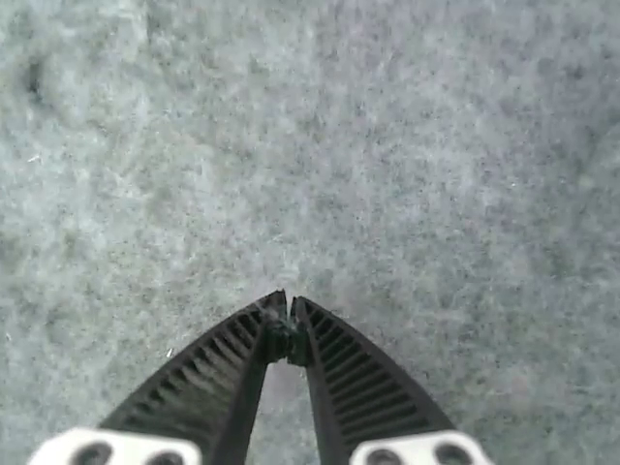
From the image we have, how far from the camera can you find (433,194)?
0.539ft

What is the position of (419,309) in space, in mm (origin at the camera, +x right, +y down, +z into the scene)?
(42, 29, 164)

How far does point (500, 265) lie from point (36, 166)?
0.606 ft

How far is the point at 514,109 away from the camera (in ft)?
0.527

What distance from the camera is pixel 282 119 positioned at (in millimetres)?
170

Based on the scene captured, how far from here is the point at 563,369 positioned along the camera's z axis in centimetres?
15.6

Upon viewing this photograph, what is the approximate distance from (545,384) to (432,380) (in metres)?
0.039

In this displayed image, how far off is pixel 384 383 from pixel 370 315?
70 mm

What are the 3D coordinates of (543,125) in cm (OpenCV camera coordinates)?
(8.6, -3.8, 15.9)

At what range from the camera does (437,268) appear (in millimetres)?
164

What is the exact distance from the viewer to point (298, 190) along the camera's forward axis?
0.169 m

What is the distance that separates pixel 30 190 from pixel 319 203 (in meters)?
0.116

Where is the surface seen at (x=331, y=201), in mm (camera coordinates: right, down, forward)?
(10, -11, 168)

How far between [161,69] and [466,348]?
0.158 m

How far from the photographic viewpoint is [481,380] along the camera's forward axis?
0.160 meters

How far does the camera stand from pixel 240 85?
0.172 m

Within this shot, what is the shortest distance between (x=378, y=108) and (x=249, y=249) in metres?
0.073

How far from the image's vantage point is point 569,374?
0.512ft
